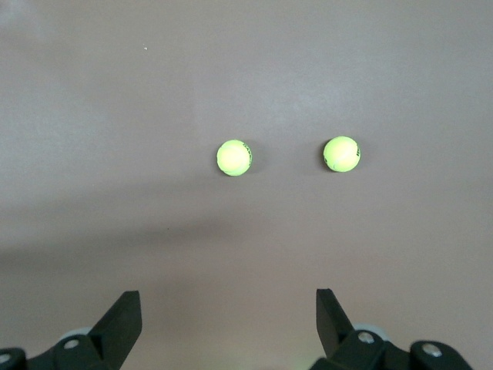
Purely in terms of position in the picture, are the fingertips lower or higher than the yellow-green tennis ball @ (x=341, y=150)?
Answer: lower
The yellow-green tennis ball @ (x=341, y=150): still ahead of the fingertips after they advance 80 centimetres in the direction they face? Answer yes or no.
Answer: no
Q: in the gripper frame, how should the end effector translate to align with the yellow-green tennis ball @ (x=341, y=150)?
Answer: 18.6 centimetres to the right; 8.0 centimetres up
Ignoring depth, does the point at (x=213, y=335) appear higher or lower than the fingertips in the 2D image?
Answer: lower
